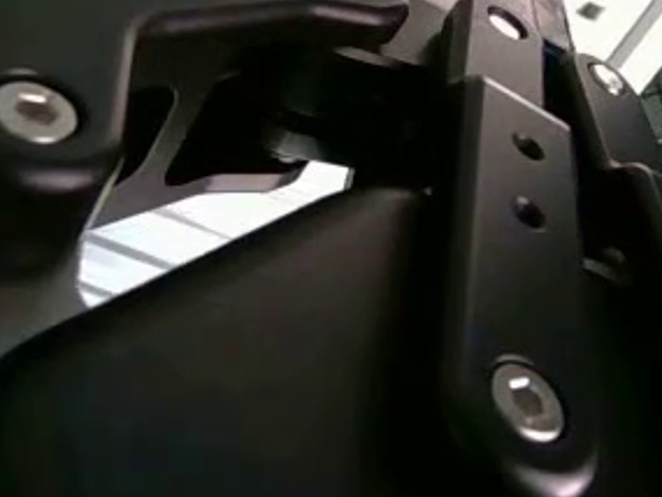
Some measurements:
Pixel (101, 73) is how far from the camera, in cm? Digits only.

8.5

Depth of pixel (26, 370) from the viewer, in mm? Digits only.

65

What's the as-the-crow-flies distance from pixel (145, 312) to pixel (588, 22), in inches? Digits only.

13.2

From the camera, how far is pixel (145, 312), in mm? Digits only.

73

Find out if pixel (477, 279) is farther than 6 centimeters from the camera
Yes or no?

Yes

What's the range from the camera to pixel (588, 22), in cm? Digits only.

36.9

